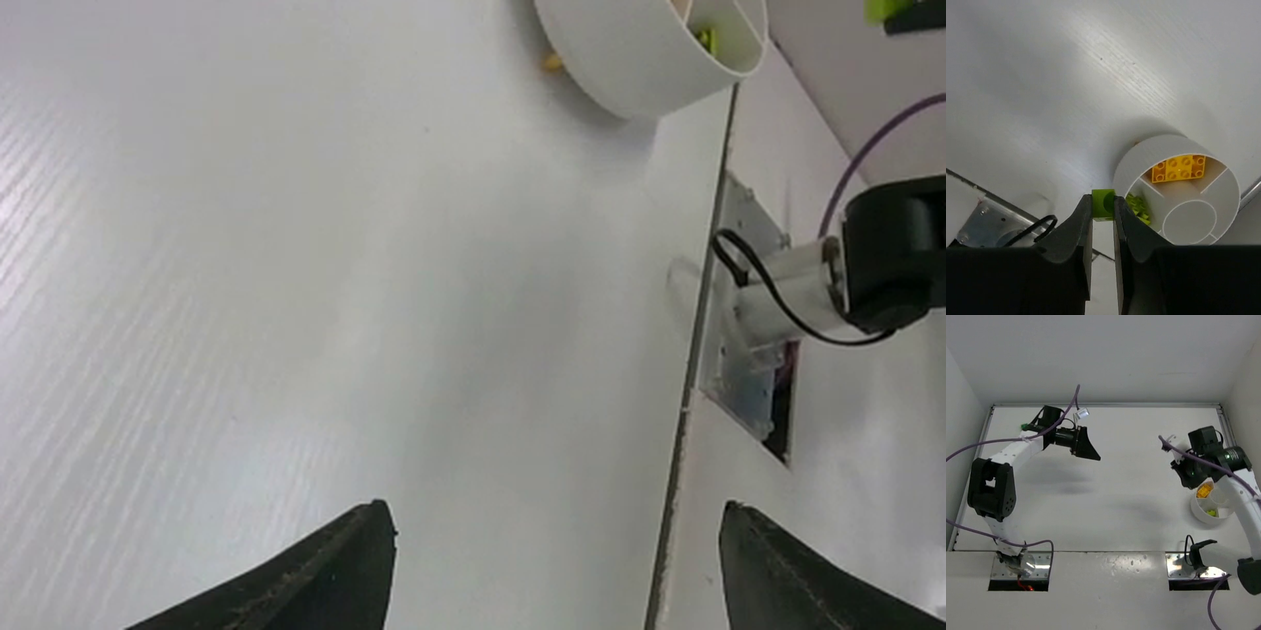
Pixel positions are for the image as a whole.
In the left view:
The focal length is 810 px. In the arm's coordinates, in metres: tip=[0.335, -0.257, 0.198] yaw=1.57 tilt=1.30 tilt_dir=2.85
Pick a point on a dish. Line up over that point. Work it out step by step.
Dish: at (637, 42)
Spot straight below the gripper: (168, 601)
Offset right in the picture ≈ 0.185 m
Offset up in the picture ≈ 0.315 m
Picture right, in the arm's axes = (cos(yaw), sin(yaw)) = (cos(1.57), sin(1.57)) = (0.001, 1.000)
Picture up, in the arm's axes = (-sin(yaw), cos(yaw)) = (-1.000, 0.001)
Move = offset right × picture right + offset up × picture up = 0.185 × (0.001, 1.000) + 0.315 × (-1.000, 0.001) = (-0.315, 0.185) m
Target = tip + move = (0.335, -0.257) + (-0.315, 0.185) = (0.020, -0.072) m
Distance to move = √((-0.315)² + 0.185²) = 0.365 m
Already lined up (within 0.02 m)? 0.365 ≥ 0.02, so no
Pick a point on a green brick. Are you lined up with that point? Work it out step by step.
Green brick: at (882, 4)
Spot straight below the gripper: (168, 601)
Offset right in the picture ≈ 0.171 m
Offset up in the picture ≈ 0.232 m
Picture right, in the arm's axes = (cos(yaw), sin(yaw)) = (cos(1.57), sin(1.57)) = (0.001, 1.000)
Picture up, in the arm's axes = (-sin(yaw), cos(yaw)) = (-1.000, 0.001)
Move = offset right × picture right + offset up × picture up = 0.171 × (0.001, 1.000) + 0.232 × (-1.000, 0.001) = (-0.232, 0.171) m
Target = tip + move = (0.335, -0.257) + (-0.232, 0.171) = (0.103, -0.086) m
Distance to move = √((-0.232)² + 0.171²) = 0.288 m
Lined up (within 0.02 m)? 0.288 ≥ 0.02, so no
